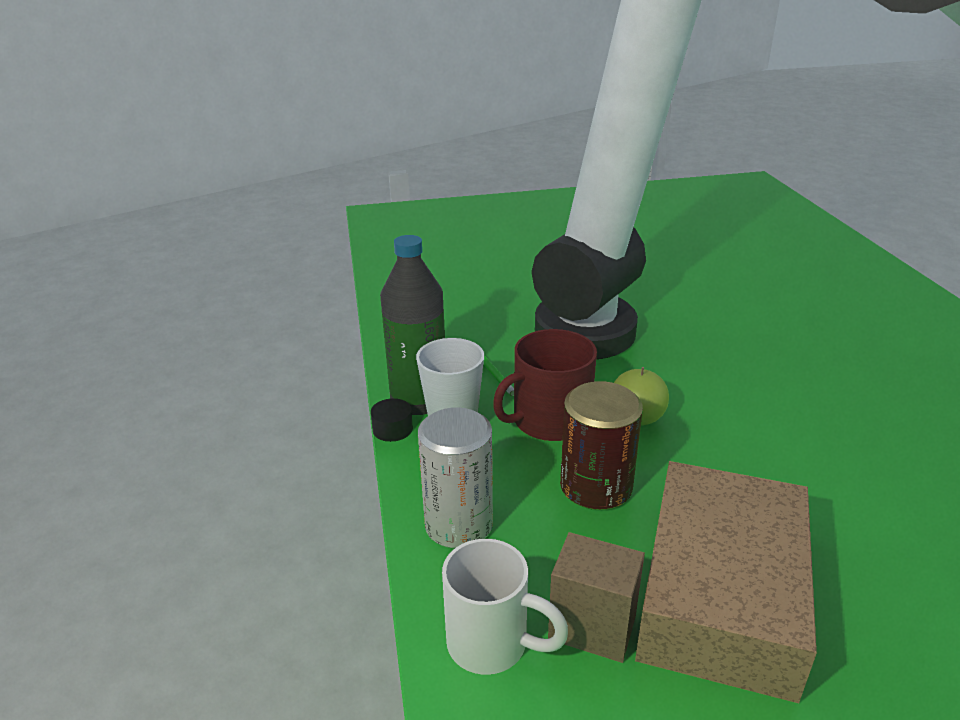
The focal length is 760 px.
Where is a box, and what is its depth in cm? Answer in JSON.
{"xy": [597, 594], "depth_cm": 58.2}
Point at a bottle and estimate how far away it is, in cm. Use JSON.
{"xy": [410, 319], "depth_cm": 82.6}
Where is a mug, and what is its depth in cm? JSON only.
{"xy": [545, 386], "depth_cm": 81.4}
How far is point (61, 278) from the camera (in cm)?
275.6
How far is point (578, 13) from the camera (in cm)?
422.9
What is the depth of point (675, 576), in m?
0.607
